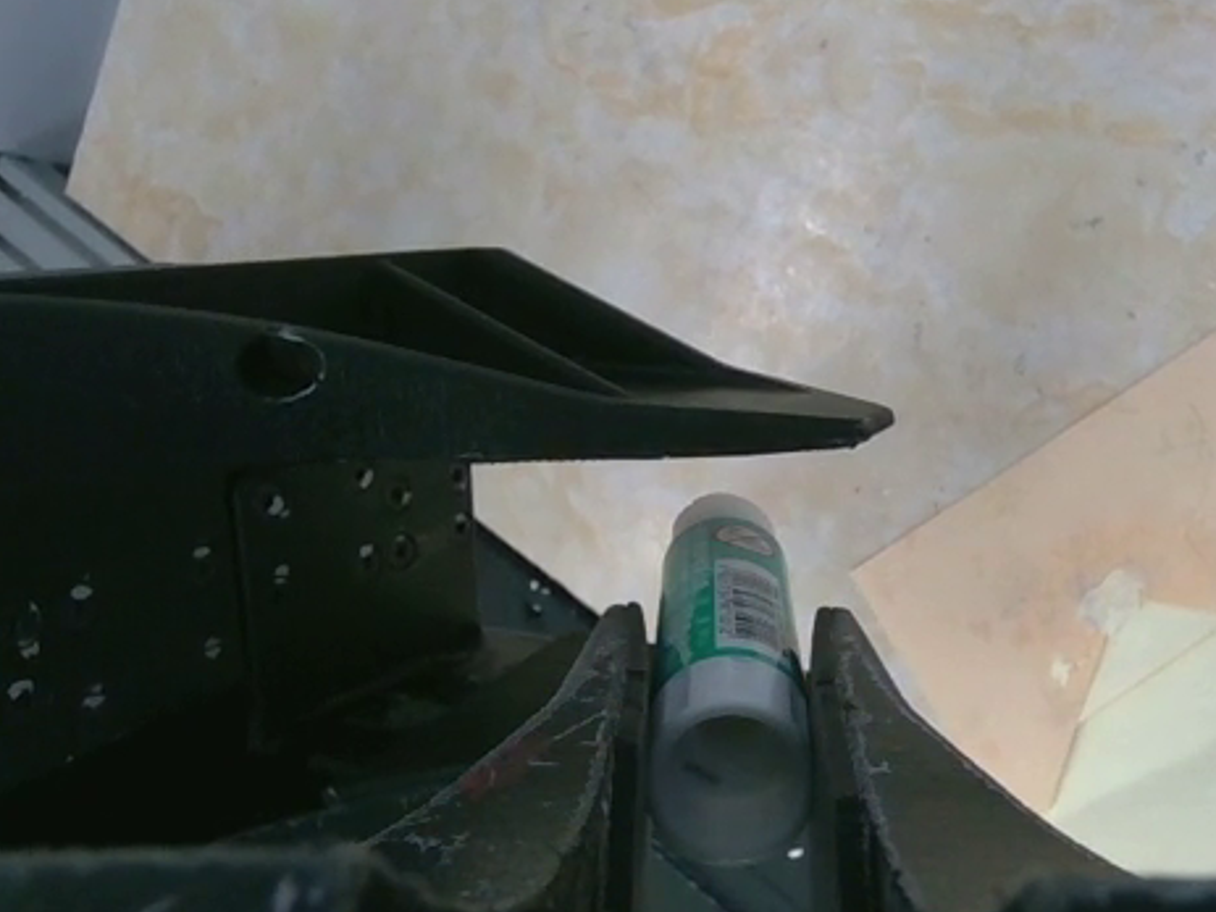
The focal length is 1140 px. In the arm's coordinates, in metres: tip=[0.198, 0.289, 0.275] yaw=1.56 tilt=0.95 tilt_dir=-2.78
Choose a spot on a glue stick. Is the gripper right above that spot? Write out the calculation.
Glue stick: at (731, 763)
Going straight down, the gripper lands at: (1105, 524)
Offset right in the image ~ 0.011 m, after correcting for the viewing angle (in raw pixels, the point is left of the landing spot)
Offset up in the image ~ -0.011 m
Image right, in the arm's axes = (cos(yaw), sin(yaw)) = (cos(1.56), sin(1.56)) = (0.011, 1.000)
Image up, in the arm's axes = (-sin(yaw), cos(yaw)) = (-1.000, 0.011)
Move = offset right * image right + offset up * image up = 0.011 * (0.011, 1.000) + (-0.011) * (-1.000, 0.011) = (0.011, 0.011) m
Target = tip + move = (0.198, 0.289) + (0.011, 0.011) = (0.209, 0.300) m
Distance to move = sqrt(0.011**2 + 0.011**2) = 0.016 m
Lined up (within 0.02 m)? 0.016 < 0.02, so yes
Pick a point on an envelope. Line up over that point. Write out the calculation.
Envelope: at (1172, 639)
Going straight down, the gripper lands at: (1105, 524)
Offset right in the image ~ 0.021 m
Offset up in the image ~ -0.038 m
Image right, in the arm's axes = (cos(yaw), sin(yaw)) = (cos(1.56), sin(1.56)) = (0.011, 1.000)
Image up, in the arm's axes = (-sin(yaw), cos(yaw)) = (-1.000, 0.011)
Move = offset right * image right + offset up * image up = 0.021 * (0.011, 1.000) + (-0.038) * (-1.000, 0.011) = (0.038, 0.021) m
Target = tip + move = (0.198, 0.289) + (0.038, 0.021) = (0.236, 0.310) m
Distance to move = sqrt(0.038**2 + 0.021**2) = 0.043 m
Lined up before the move (within 0.02 m)? 0.043 >= 0.02, so no
